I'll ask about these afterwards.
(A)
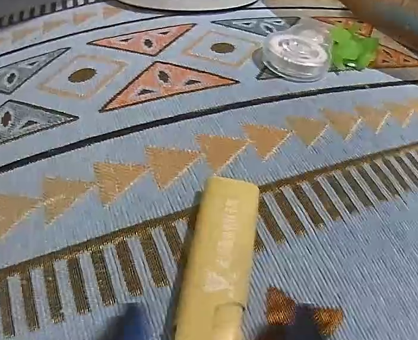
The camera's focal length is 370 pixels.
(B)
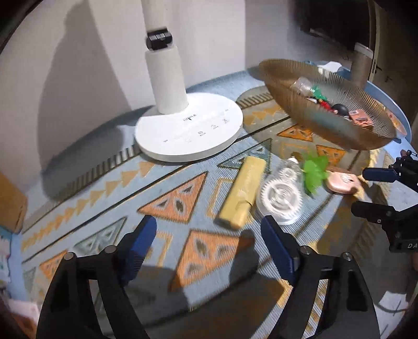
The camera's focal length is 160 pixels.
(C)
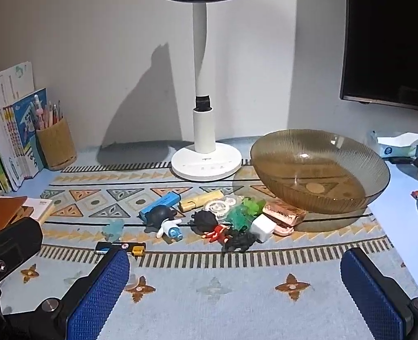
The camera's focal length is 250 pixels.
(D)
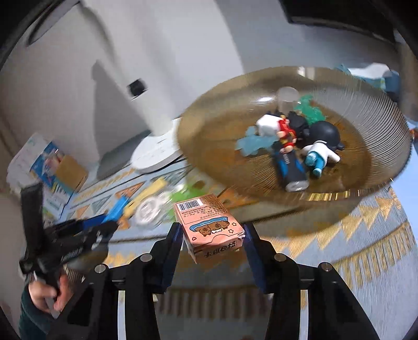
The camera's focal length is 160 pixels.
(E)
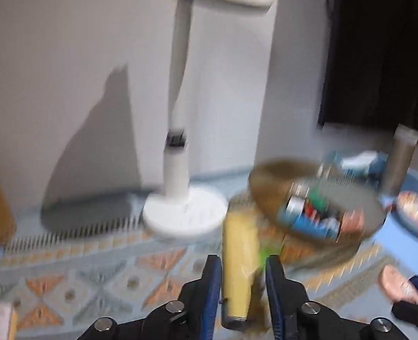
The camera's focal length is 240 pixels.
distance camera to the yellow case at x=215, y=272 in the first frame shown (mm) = 126
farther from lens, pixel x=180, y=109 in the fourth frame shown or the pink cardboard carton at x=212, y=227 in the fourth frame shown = pixel x=180, y=109 in the fourth frame shown
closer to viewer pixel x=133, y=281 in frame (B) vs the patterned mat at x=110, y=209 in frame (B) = pixel x=133, y=281 in frame (B)
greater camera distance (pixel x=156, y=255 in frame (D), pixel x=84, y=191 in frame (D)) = pixel x=84, y=191 in frame (D)
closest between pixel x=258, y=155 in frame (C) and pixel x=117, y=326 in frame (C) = pixel x=117, y=326 in frame (C)
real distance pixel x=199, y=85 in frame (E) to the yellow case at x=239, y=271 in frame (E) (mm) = 414
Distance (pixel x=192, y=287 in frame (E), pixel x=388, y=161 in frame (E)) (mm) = 660
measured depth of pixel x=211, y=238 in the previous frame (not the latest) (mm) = 100
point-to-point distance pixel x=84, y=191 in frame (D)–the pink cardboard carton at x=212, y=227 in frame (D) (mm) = 482
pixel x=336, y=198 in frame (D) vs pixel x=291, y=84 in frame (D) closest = pixel x=336, y=198 in frame (D)
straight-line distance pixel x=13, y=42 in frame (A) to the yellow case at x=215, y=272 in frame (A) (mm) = 253
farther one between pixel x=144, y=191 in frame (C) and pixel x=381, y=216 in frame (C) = pixel x=144, y=191 in frame (C)
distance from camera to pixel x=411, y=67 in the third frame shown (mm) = 409
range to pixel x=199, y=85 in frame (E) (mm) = 460
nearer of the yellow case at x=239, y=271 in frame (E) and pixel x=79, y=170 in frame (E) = yellow case at x=239, y=271 in frame (E)
